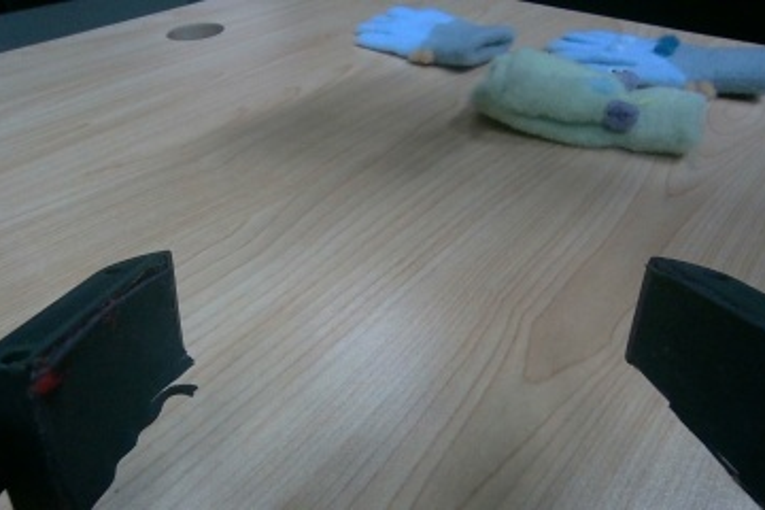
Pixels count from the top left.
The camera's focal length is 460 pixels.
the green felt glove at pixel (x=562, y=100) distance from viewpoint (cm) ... 23.4
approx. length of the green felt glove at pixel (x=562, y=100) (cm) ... 10.9
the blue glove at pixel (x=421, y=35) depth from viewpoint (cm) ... 34.6
